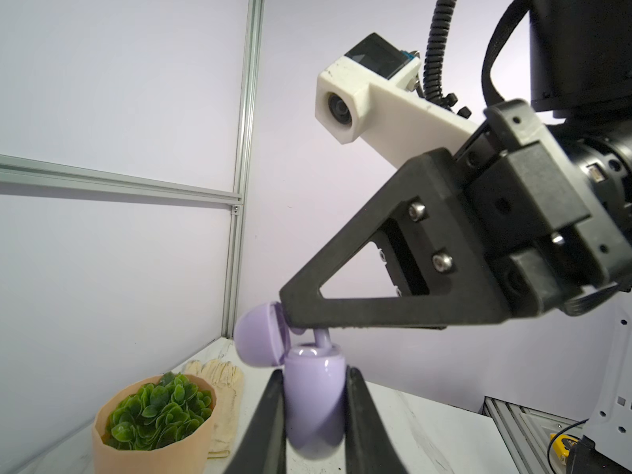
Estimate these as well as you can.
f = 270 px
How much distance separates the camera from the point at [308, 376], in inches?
Around 3.2in

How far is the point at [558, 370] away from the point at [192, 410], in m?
Around 0.777m

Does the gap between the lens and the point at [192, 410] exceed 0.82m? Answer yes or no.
No

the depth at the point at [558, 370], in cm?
Around 62.2cm

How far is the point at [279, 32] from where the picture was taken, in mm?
Around 740mm

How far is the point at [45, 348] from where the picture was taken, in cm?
Around 40.1cm

